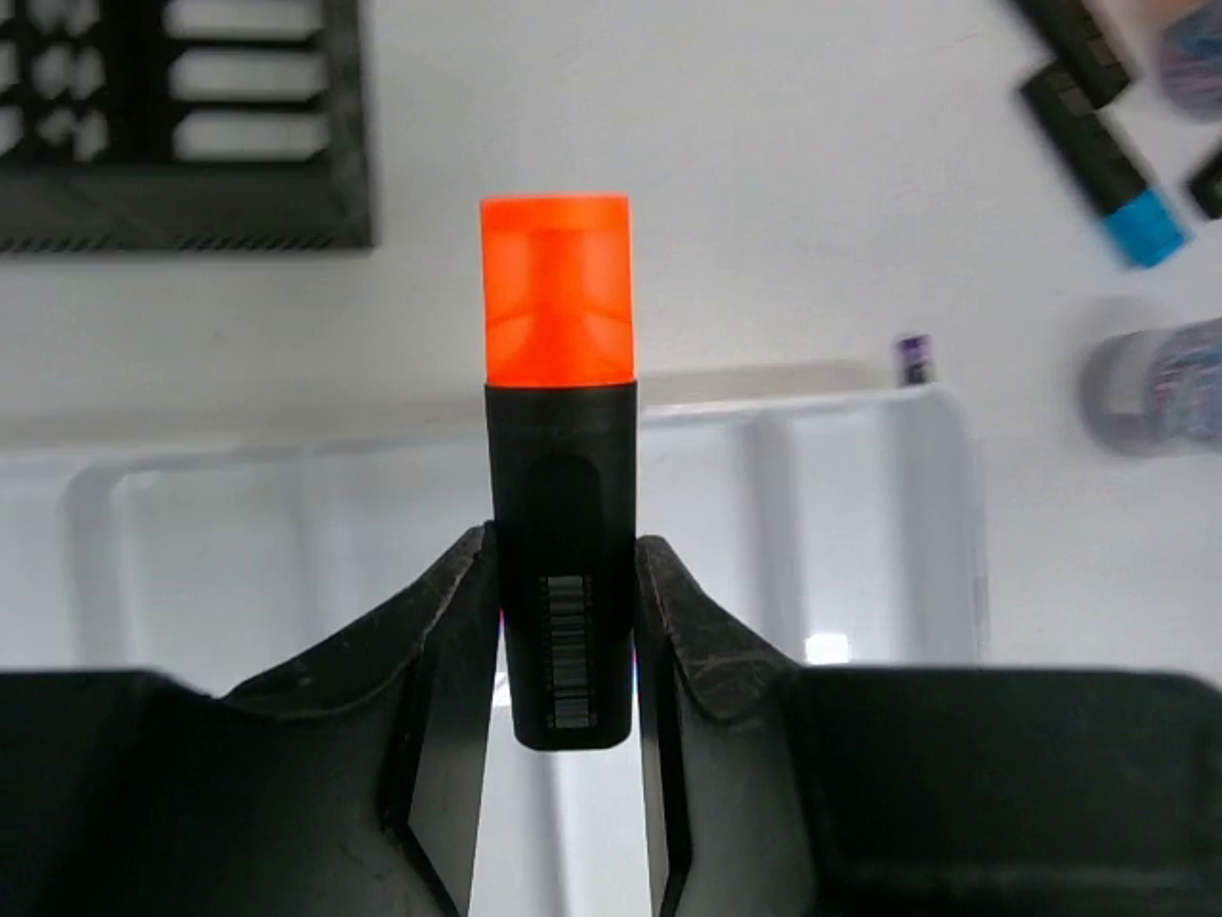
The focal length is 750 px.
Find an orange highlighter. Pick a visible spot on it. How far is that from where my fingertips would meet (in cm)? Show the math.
Where the fingertips would meet: at (569, 550), depth ≈ 14.9 cm
Orange highlighter: at (558, 253), depth ≈ 11.7 cm
Forward = object depth - fingertip depth = 11.7 - 14.9 = -3.2 cm
Right of the fingertips ≈ -0.1 cm
Down from the fingertips ≈ -5.0 cm
Straight-line distance = √(forward² + right² + down²) = √((-3.2)² + (-0.1)² + (-5.0)²) = 5.9 cm
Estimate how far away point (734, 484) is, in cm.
32.1
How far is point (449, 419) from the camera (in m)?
0.31
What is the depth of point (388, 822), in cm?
6.5
